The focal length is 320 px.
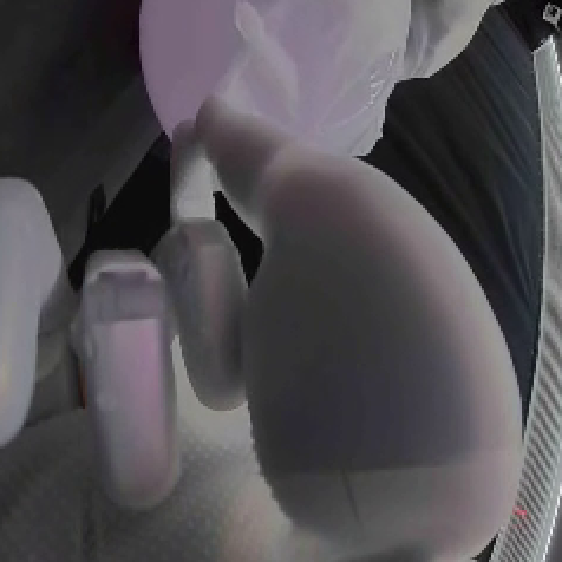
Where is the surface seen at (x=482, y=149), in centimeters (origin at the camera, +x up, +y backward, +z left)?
(42.7, -121.1, -90.1)

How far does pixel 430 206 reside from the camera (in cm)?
98.8

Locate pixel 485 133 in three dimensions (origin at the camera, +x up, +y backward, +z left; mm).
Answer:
(502, -1241, -950)

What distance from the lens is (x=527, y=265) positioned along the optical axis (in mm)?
1309

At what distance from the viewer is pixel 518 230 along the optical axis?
129.2 cm

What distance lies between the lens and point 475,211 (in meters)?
1.130

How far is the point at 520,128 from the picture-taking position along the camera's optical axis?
145.5 centimetres

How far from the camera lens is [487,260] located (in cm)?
114.4

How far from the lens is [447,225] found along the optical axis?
102.8 centimetres

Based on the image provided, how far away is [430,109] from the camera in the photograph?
1064 mm

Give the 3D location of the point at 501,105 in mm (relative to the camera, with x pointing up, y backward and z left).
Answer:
(696, -1377, -1200)

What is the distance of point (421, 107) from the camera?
1039 mm
